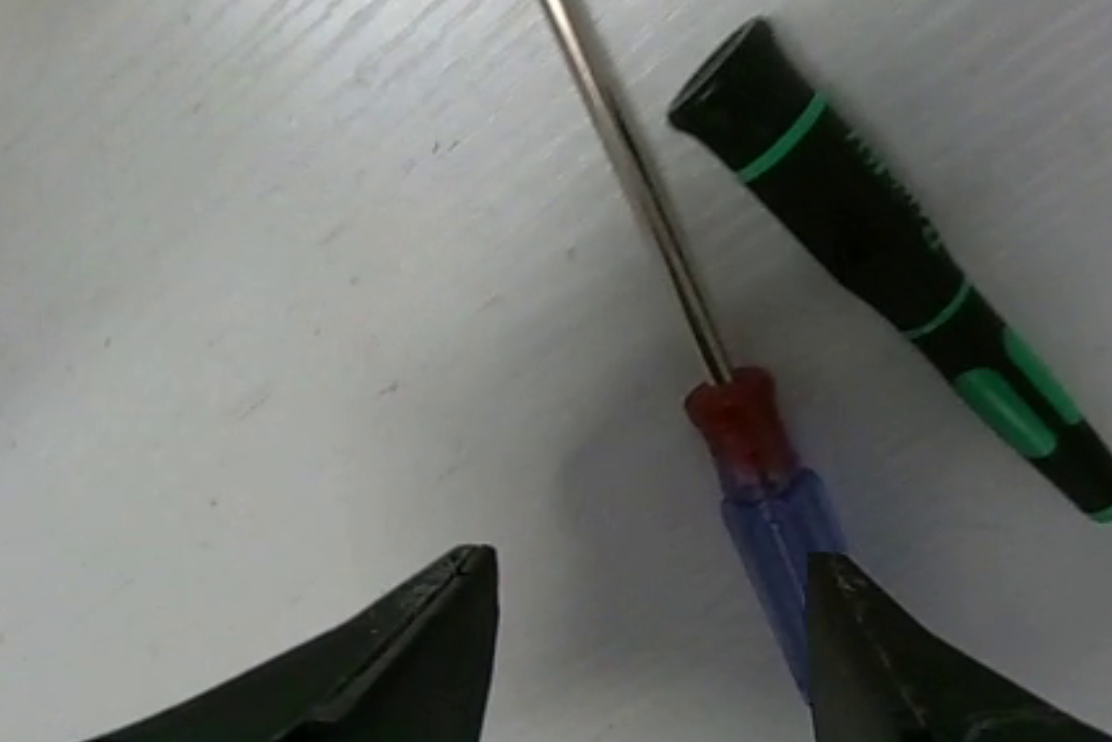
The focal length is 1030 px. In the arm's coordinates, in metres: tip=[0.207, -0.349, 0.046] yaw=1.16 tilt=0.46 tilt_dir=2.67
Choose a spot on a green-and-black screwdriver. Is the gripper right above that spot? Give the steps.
Green-and-black screwdriver: pixel (759, 115)
Spot straight below the gripper: (649, 482)
Gap right in the picture ≈ 0.016 m
Gap up in the picture ≈ 0.063 m
Picture right, in the arm's axes = (cos(yaw), sin(yaw)) = (cos(1.16), sin(1.16)) = (0.399, 0.917)
Picture up, in the arm's axes = (-sin(yaw), cos(yaw)) = (-0.917, 0.399)
Move = gap right × picture right + gap up × picture up = 0.016 × (0.399, 0.917) + 0.063 × (-0.917, 0.399) = (-0.051, 0.040) m
Target = tip + move = (0.207, -0.349) + (-0.051, 0.040) = (0.156, -0.309) m
Distance to move = √((-0.051)² + 0.040²) = 0.065 m
Lined up (within 0.02 m)? 0.065 ≥ 0.02, so no
